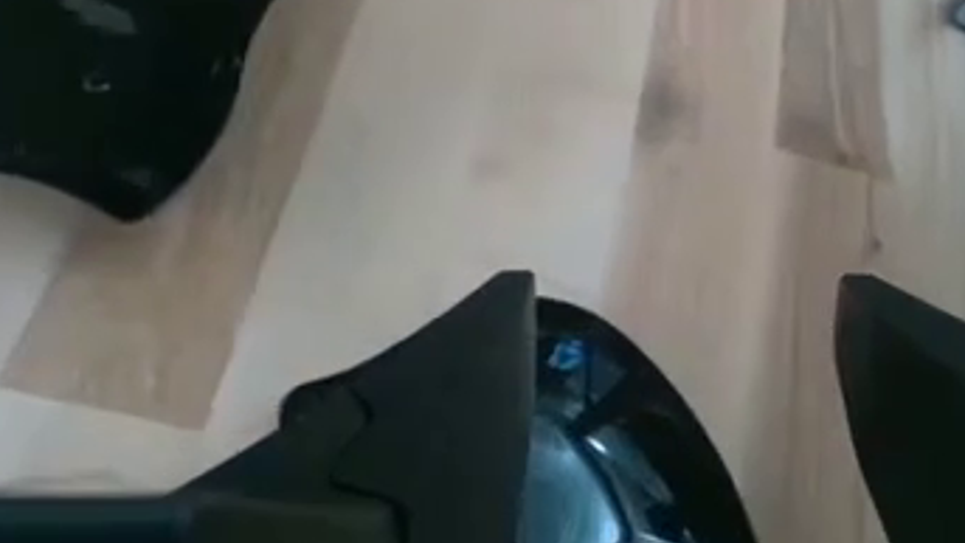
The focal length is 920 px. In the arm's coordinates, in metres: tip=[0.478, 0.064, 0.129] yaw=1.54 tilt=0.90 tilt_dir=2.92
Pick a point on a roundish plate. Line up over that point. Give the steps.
Roundish plate: at (628, 485)
Going straight down, the gripper lands at: (521, 491)
Error right in the picture ≈ 0.020 m
Error up in the picture ≈ -0.002 m
Picture right, in the arm's axes = (cos(yaw), sin(yaw)) = (cos(1.54), sin(1.54)) = (0.031, 1.000)
Picture up, in the arm's axes = (-sin(yaw), cos(yaw)) = (-1.000, 0.031)
Move = error right · picture right + error up · picture up = 0.020 · (0.031, 1.000) + (-0.002) · (-1.000, 0.031) = (0.003, 0.020) m
New position = tip + move = (0.478, 0.064) + (0.003, 0.020) = (0.481, 0.084) m
Length of the move = √(0.003² + 0.020²) = 0.02022 m
Lined up to begin with (within 0.02 m)? 0.02022 ≥ 0.02, so no
